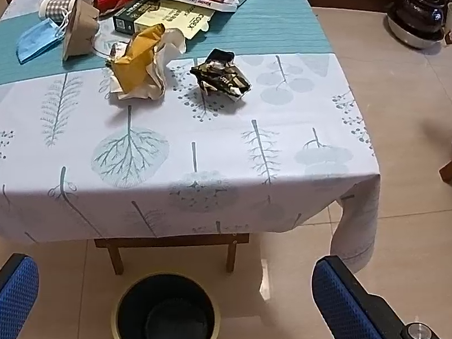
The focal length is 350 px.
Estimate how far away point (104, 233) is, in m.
0.517
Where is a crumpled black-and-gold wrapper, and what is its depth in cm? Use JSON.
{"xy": [220, 75], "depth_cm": 44.0}
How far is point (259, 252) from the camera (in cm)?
100.7
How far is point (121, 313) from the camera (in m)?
0.750
